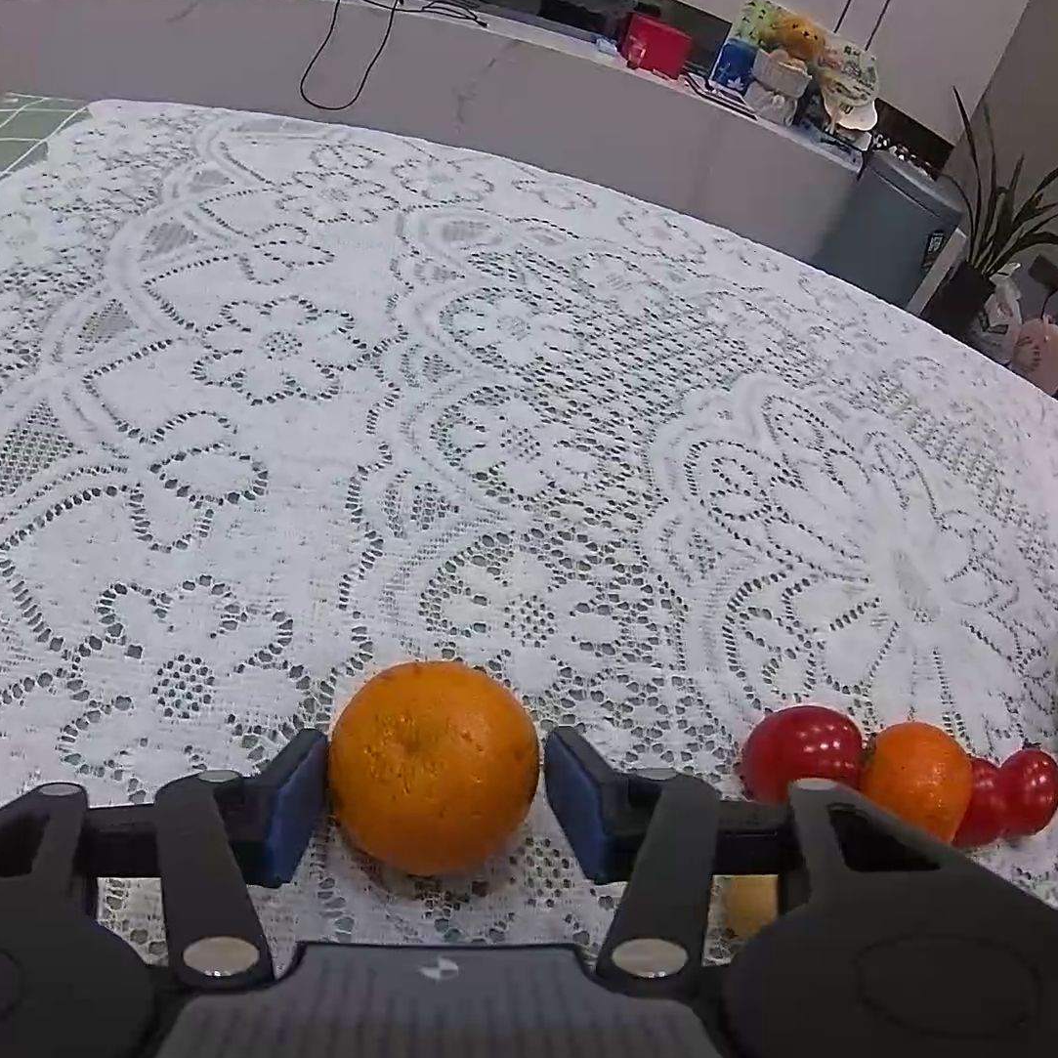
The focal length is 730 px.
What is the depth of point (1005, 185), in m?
1.357
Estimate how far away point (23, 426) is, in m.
0.210
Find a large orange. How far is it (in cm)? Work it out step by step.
Position in the image: (431, 749)
Opposite edges: (433, 661), (433, 873)
Apparent size = 873 - 661 = 212 px
Actual size ≈ 4.4 cm
Depth = focal length × actual size / apparent size = 730 × 4.4 / 212 = 15.2 cm
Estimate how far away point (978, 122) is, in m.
1.309
